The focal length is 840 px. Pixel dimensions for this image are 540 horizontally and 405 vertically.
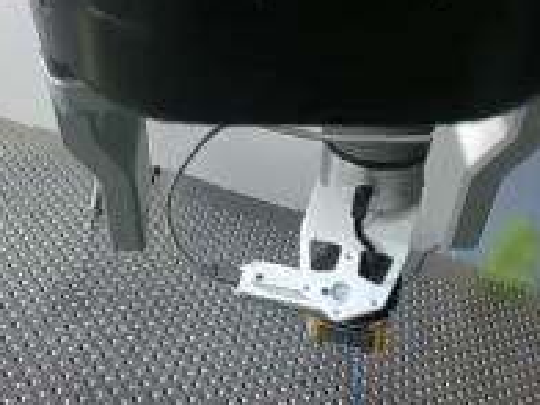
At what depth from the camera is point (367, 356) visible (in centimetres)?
80.5

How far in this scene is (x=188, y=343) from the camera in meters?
0.744

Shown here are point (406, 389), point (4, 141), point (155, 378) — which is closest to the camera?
point (155, 378)

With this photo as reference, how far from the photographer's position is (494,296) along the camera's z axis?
0.991m

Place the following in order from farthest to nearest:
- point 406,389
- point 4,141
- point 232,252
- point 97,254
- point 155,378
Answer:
point 4,141
point 232,252
point 97,254
point 406,389
point 155,378

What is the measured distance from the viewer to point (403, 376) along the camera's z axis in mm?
794

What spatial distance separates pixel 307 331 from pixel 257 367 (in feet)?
0.290

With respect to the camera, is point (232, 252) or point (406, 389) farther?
point (232, 252)

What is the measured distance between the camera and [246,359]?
74.7 centimetres

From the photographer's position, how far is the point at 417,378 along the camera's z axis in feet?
2.614

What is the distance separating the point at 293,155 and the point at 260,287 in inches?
36.50

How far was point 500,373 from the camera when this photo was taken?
84.7 centimetres

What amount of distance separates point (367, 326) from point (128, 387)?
0.201 m

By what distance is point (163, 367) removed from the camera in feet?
2.308

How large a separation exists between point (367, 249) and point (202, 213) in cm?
42.9

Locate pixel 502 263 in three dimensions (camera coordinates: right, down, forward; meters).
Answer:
(0.285, 0.074, 1.043)

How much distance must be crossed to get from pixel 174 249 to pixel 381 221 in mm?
358

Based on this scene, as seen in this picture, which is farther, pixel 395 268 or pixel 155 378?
pixel 155 378

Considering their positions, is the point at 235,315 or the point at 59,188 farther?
the point at 59,188

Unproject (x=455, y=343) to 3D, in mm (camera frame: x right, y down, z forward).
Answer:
(191, 144, 874)

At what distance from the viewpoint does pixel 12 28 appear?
149.0cm

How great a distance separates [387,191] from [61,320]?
32.1cm

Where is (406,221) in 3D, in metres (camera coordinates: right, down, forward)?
(0.092, 0.013, 0.570)
